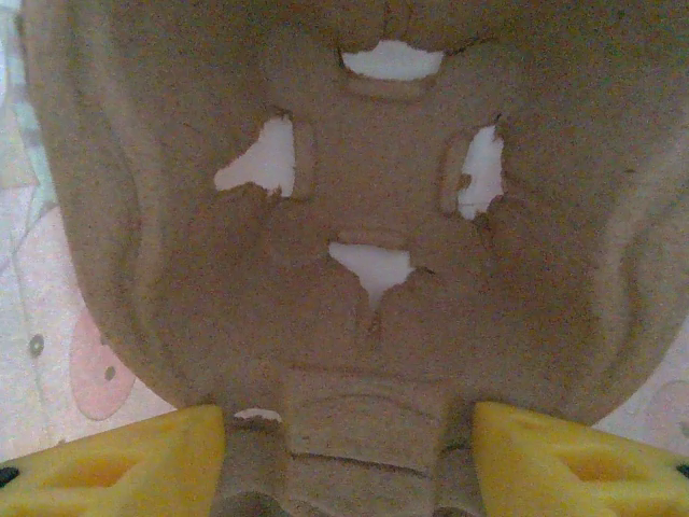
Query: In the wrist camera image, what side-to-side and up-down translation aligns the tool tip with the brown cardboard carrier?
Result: Right: 43 mm and up: 25 mm
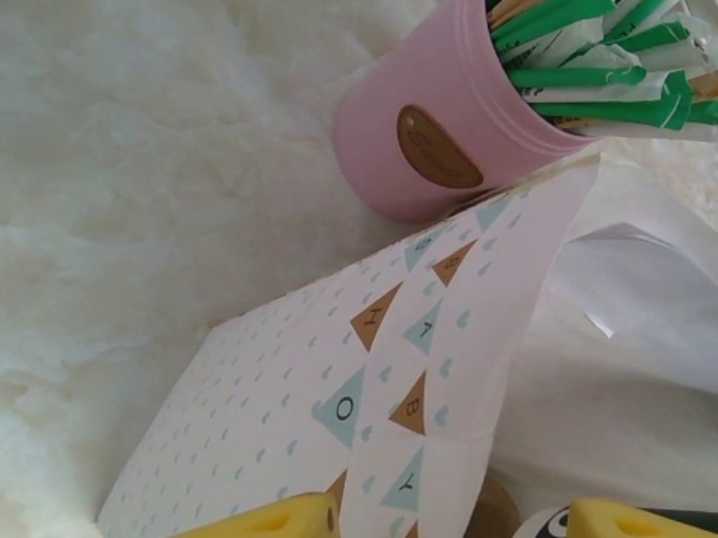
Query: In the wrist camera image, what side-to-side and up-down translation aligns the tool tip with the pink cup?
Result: Left: 9 mm and up: 20 mm
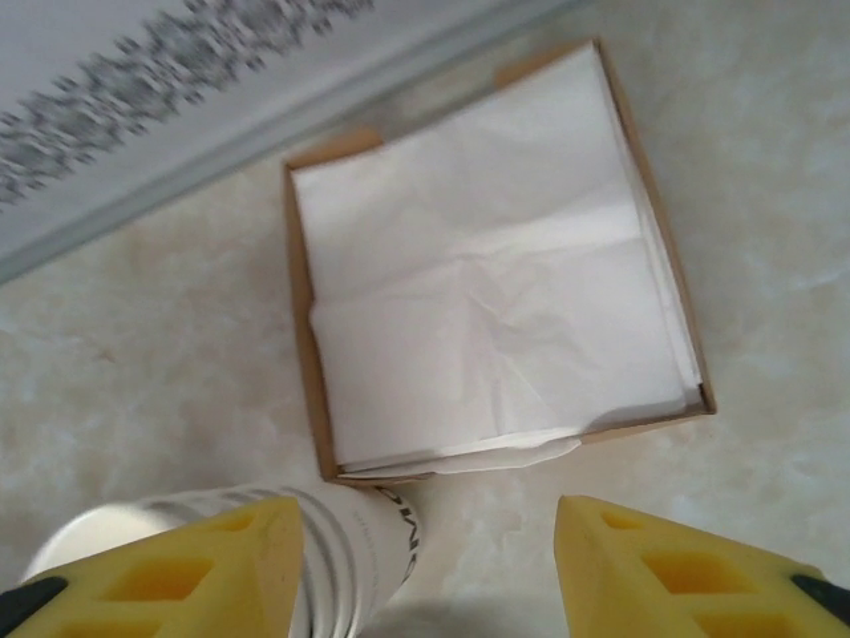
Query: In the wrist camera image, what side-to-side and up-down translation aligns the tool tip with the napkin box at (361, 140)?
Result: Left: 40 mm and up: 33 mm
